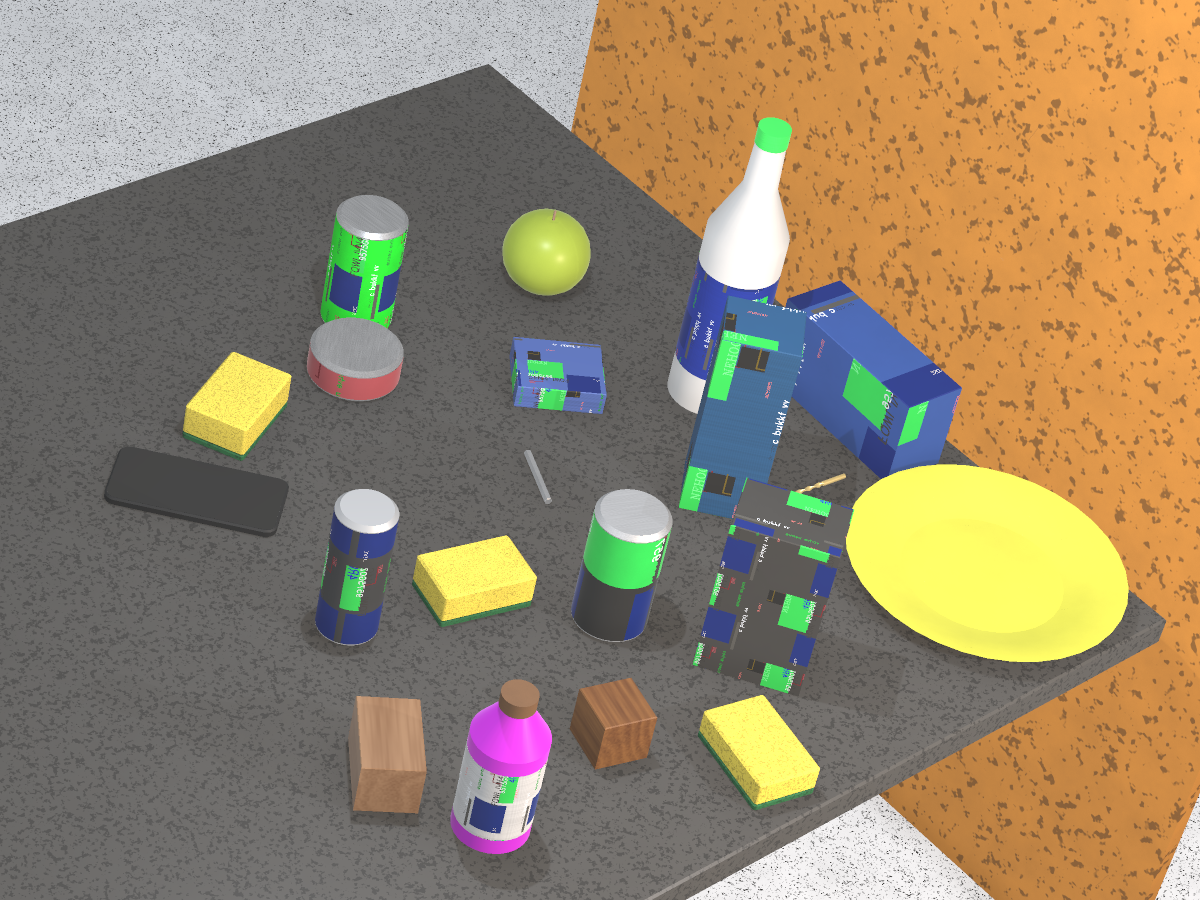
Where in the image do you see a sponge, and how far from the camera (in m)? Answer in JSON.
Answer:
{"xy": [236, 406], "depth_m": 2.966}

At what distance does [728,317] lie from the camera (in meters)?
2.930

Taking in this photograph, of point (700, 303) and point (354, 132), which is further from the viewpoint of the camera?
point (354, 132)

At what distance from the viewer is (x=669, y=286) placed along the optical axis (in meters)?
3.276

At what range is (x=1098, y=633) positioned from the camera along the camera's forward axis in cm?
296.9

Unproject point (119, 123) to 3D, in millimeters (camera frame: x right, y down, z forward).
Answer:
(-617, -419, 4360)

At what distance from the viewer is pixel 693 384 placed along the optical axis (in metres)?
3.117

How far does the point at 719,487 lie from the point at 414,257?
42.5 cm

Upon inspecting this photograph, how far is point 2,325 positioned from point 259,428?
266mm

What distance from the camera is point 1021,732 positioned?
11.372 feet

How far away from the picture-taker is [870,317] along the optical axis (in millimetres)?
3139

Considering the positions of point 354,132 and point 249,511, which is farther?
point 354,132

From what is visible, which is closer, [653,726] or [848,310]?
[653,726]

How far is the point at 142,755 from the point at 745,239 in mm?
730

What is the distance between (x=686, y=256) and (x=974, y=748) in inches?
24.49

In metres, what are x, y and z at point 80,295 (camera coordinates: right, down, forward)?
(-0.475, -0.141, 3.104)

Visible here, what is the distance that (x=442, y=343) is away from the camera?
3145 mm

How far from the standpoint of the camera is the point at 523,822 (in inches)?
104.59
